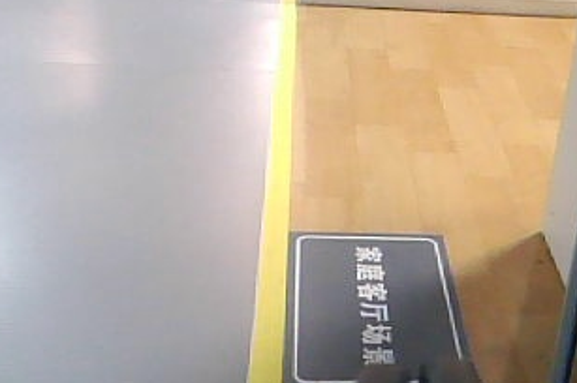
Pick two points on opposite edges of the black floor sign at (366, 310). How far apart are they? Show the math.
Actual size: about 30.3 cm
Edges: (288, 310), (457, 310)
Size in the image = 457 - 288 = 169 px
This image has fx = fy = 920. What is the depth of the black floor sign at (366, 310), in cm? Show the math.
Distance from the camera = focal length * actual size / size in the image = 920 * 30.3 / 169 = 164.9 cm
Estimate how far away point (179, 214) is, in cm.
189.6
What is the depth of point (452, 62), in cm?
272.3
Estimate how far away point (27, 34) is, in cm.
268.2
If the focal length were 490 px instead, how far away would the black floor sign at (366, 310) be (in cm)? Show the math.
Distance from the camera = focal length * actual size / size in the image = 490 * 30.3 / 169 = 87.9 cm
